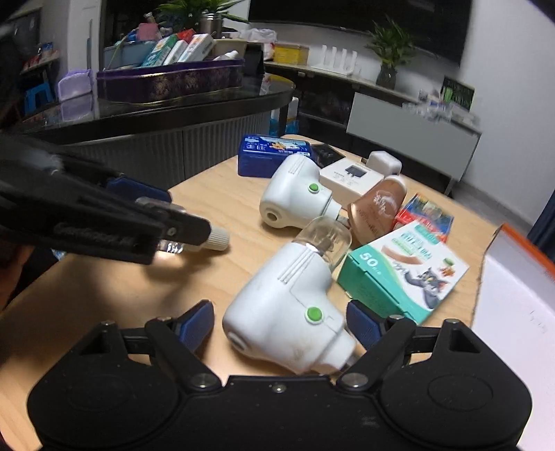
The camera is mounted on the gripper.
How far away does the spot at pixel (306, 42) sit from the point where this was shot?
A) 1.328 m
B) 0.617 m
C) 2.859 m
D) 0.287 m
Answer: A)
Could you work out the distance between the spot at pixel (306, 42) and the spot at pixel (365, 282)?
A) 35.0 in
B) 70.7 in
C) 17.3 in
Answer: B)
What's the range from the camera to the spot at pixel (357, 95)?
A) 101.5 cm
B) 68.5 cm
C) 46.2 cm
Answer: A)
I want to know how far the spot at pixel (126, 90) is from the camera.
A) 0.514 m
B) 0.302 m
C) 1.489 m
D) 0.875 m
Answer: B)
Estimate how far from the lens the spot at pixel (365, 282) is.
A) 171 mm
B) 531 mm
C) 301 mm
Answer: A)
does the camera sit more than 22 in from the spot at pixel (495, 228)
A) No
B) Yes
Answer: A)
